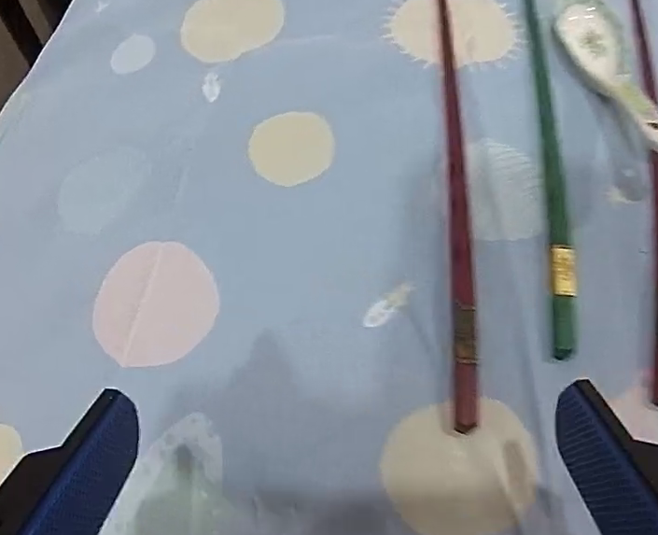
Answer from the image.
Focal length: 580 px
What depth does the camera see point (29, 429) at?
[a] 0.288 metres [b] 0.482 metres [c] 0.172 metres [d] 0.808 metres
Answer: c
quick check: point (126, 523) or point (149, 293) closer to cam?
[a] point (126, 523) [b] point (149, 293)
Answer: a
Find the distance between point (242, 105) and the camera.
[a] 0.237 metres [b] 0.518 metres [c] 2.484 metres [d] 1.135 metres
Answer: a
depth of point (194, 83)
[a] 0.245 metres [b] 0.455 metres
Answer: a
